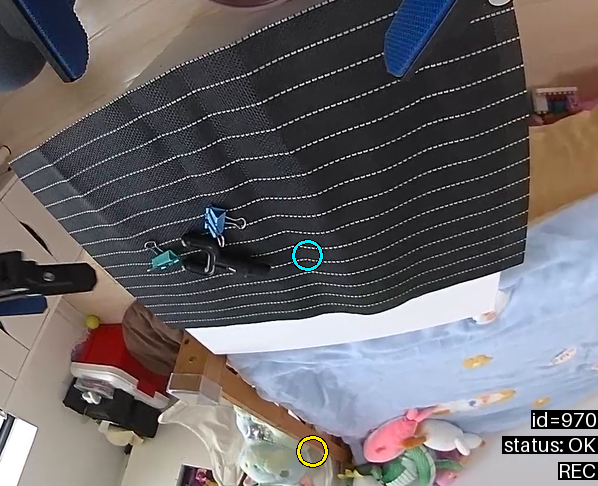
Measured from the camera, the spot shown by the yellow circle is 119 centimetres away.
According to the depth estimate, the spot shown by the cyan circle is 33 centimetres from the camera.
